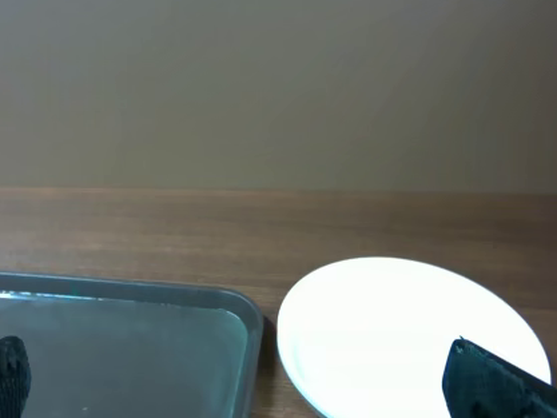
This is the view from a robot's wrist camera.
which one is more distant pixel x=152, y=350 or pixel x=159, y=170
Probably pixel x=159, y=170.
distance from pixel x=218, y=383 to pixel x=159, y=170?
approx 0.388 m
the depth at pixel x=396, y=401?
I'd estimate 0.314 m.
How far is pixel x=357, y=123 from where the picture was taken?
The depth is 0.592 m.
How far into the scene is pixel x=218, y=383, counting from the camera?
About 0.322 m.
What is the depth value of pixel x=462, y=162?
Roughly 0.612 m.
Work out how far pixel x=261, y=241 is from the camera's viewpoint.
Looks like 0.512 m.
